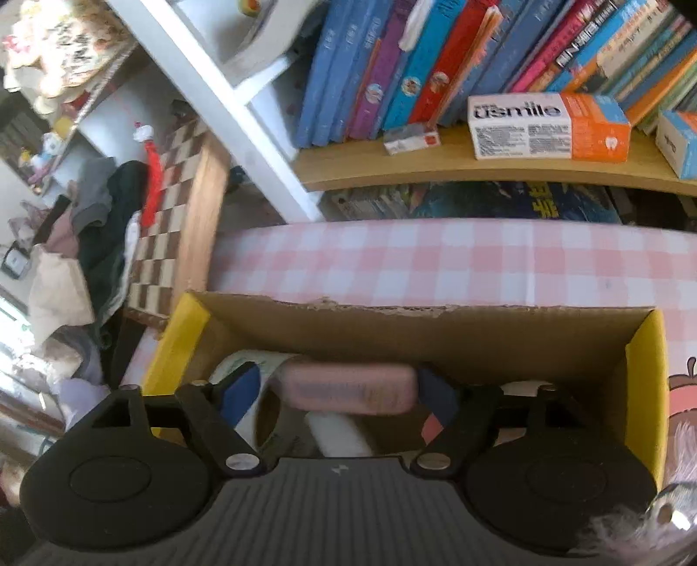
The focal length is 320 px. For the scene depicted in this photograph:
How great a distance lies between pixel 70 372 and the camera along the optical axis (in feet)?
1.201

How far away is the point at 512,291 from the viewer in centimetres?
22.1

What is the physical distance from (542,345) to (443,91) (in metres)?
0.258

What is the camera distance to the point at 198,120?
0.360m

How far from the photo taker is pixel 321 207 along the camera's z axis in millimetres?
378

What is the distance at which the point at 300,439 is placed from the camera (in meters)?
0.189

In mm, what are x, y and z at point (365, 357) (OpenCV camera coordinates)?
(14, 34, 162)

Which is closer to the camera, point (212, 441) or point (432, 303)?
point (212, 441)

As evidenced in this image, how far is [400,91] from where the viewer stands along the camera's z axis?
27.1cm

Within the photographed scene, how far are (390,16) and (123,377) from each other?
0.545m

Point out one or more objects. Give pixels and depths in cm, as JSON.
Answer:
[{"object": "pink case", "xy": [348, 387], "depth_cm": 12.8}, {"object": "toothpaste carton", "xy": [549, 126], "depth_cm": 19.2}, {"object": "checked cloth", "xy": [435, 261], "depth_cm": 26.9}, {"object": "chessboard", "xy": [174, 209], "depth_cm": 35.0}]

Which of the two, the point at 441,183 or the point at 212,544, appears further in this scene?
the point at 441,183

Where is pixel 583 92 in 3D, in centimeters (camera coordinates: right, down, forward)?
(21.8, -17.6, 18.4)

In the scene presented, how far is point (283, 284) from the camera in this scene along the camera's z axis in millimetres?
342

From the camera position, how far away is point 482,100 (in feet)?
0.769

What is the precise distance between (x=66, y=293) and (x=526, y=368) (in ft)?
1.731

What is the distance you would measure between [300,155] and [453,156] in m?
0.201

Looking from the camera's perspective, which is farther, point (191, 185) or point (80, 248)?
point (80, 248)
